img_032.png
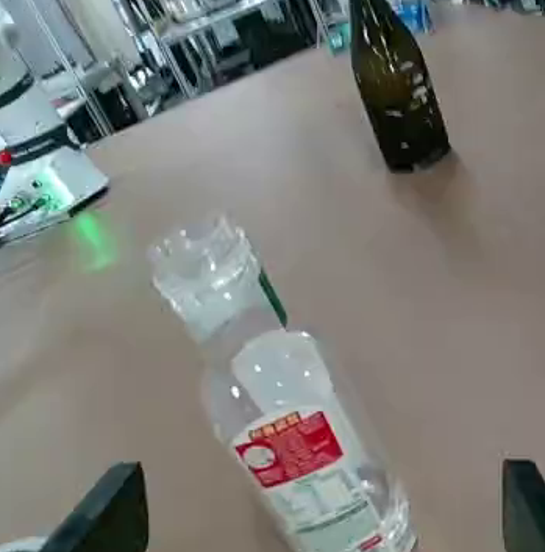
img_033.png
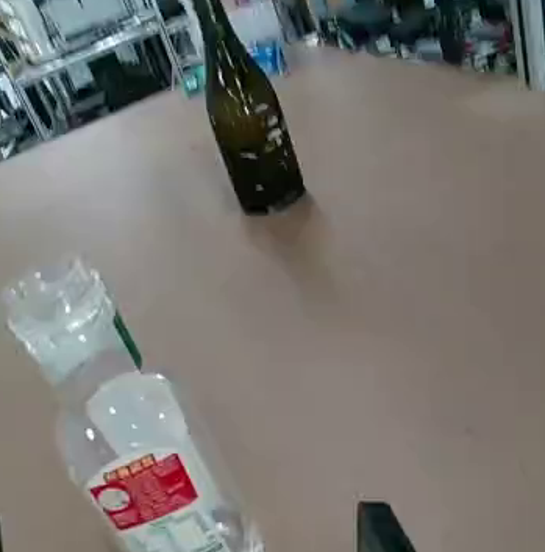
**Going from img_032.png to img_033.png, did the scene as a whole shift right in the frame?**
No

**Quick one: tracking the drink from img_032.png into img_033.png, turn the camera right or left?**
Left

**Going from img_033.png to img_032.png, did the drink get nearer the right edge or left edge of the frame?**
Right edge

